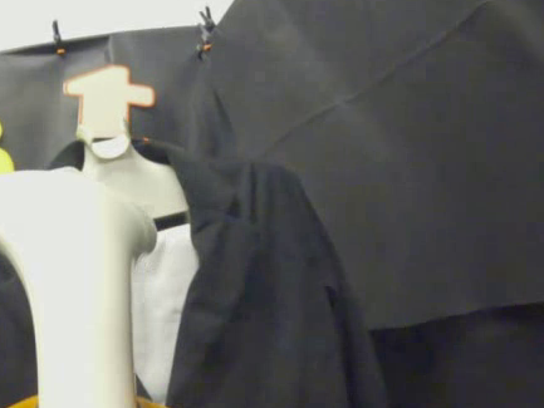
farther from lens, the spot at (395, 240) or the spot at (289, 102): spot at (289, 102)
camera-to-spot at (363, 52) distance (m): 0.590
viewer distance to the spot at (151, 93) (m): 0.901
the spot at (282, 10) distance from viewpoint (m): 0.706
range the spot at (338, 167) to the spot at (289, 102) (m): 0.183
camera-to-spot at (67, 259) distance (m): 0.123
depth reading for the spot at (338, 167) (m): 0.695
